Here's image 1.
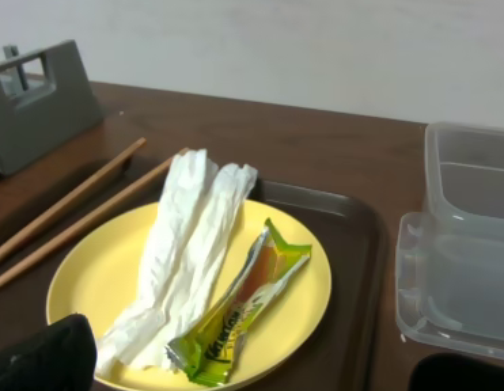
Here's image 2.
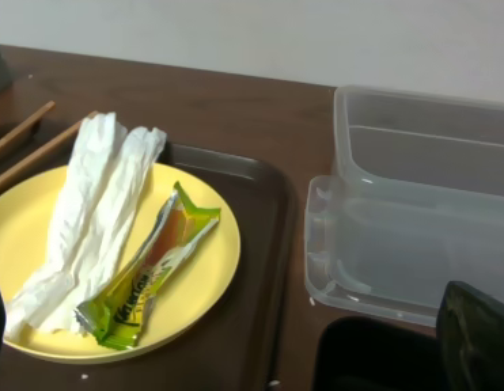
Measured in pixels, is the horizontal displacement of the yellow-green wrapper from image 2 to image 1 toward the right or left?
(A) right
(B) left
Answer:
A
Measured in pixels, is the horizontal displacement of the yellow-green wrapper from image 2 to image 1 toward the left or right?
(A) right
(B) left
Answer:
A
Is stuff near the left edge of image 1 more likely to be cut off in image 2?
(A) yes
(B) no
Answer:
A
